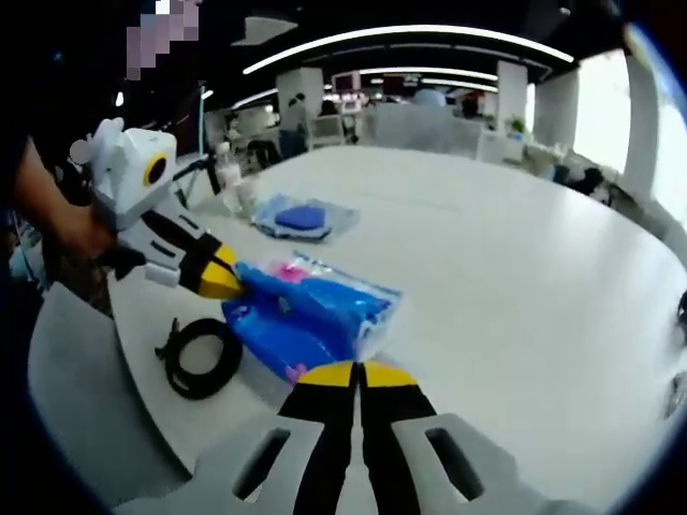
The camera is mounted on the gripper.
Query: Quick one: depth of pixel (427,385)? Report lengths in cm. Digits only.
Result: 17.6
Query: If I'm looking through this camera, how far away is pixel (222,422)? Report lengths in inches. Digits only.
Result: 5.8
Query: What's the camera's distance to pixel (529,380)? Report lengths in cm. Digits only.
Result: 15.5
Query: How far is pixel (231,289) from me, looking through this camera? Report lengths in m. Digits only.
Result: 0.166
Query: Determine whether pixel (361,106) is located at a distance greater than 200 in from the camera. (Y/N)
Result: N
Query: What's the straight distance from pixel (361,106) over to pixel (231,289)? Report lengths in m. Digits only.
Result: 3.685
